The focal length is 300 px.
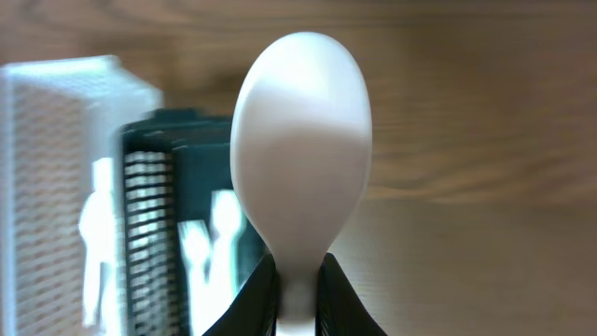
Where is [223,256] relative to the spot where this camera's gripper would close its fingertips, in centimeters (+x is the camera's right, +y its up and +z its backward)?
(-8.4, -6.9, -25.6)

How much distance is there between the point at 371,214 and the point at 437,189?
75 millimetres

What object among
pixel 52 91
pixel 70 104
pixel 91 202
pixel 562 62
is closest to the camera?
pixel 562 62

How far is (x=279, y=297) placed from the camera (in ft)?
0.30

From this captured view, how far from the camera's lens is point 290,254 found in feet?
0.28

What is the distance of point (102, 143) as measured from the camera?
38.2cm

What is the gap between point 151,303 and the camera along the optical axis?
306mm

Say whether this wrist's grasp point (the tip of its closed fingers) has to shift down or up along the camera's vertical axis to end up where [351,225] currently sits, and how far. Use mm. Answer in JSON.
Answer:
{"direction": "down", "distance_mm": 30}

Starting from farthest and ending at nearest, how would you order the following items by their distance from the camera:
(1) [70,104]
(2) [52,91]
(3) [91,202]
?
1. (3) [91,202]
2. (1) [70,104]
3. (2) [52,91]

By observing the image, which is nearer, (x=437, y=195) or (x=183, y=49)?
(x=437, y=195)

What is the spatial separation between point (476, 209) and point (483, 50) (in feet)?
0.55

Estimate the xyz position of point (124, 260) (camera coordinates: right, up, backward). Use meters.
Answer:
(-0.158, -0.087, -0.277)

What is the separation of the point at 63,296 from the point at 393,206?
1.413ft

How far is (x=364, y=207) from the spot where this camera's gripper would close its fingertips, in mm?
250

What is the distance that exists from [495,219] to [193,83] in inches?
14.54

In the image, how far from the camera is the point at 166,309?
32.9 centimetres

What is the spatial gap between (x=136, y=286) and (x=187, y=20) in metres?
0.30

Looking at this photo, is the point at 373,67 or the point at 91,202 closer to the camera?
the point at 373,67

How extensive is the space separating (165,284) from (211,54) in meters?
0.27

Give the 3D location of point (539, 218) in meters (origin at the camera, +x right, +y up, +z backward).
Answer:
(0.249, -0.053, -0.306)

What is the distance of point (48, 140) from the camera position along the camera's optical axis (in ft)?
1.08

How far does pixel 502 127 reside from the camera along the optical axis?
312mm

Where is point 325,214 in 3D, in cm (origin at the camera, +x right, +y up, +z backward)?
(0.8, -1.3, -8.3)

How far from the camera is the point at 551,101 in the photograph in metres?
0.30

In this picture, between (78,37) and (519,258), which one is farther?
(78,37)

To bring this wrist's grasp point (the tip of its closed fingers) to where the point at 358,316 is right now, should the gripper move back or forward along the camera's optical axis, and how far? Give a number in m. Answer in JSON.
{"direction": "back", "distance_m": 0.034}

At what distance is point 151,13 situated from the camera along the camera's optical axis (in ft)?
1.22
